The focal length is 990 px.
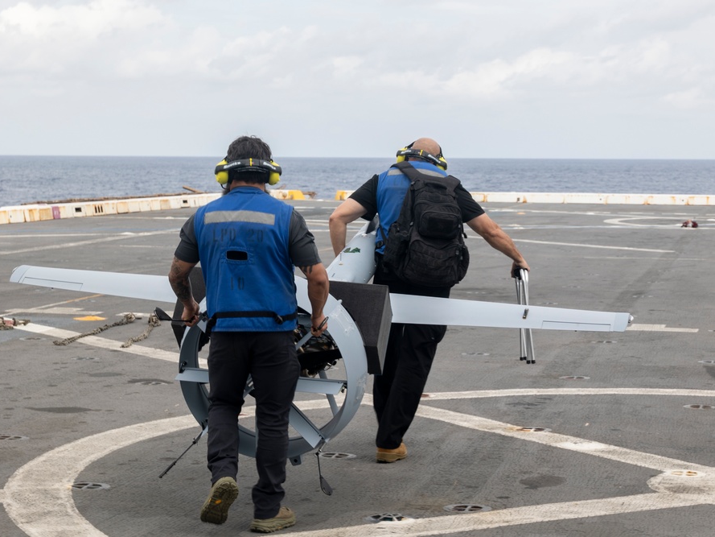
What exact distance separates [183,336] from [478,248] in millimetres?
16004

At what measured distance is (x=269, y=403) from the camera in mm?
5340

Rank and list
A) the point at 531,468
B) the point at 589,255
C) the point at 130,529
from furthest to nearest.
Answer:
1. the point at 589,255
2. the point at 531,468
3. the point at 130,529

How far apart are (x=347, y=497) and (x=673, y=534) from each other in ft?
5.97

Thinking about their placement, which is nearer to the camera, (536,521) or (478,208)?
(536,521)

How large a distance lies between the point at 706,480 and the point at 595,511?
3.09 feet

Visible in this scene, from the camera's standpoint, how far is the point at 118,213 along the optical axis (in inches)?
1293

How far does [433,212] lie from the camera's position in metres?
6.27

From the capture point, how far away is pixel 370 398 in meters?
8.26

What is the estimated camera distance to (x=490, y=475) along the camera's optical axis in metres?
6.08

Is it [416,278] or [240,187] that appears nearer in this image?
[240,187]

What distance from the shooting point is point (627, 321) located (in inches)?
224

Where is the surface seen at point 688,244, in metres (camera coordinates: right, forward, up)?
(7.43, 22.03, 0.54)

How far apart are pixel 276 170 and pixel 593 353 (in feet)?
18.7

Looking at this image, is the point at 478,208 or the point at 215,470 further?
the point at 478,208

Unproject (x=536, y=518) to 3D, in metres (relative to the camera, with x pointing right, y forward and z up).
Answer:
(0.97, 5.32, -1.35)

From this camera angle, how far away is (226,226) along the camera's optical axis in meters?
5.22

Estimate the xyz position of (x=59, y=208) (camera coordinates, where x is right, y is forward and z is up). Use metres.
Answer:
(-9.22, 30.63, 1.87)

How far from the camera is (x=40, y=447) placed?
21.9ft

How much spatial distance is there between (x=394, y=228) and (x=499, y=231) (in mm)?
759

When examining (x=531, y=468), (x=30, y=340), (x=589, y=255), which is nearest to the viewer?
(x=531, y=468)

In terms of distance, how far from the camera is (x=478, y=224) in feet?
21.5

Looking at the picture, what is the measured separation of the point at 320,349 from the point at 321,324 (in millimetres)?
608
